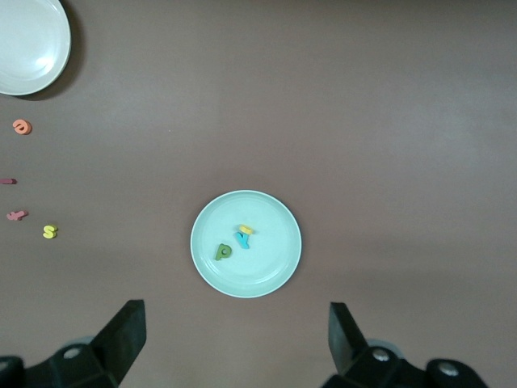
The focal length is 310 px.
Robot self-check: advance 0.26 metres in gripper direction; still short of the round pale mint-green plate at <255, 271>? Yes
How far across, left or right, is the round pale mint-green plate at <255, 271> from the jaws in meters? 0.006 right
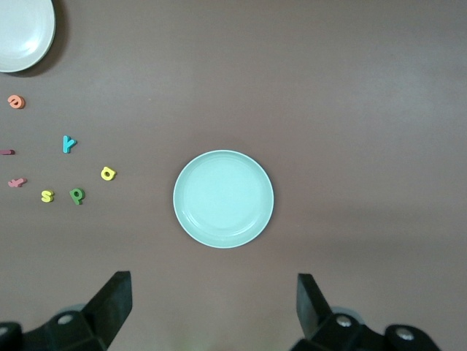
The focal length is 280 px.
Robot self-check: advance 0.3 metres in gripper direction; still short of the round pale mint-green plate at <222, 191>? Yes
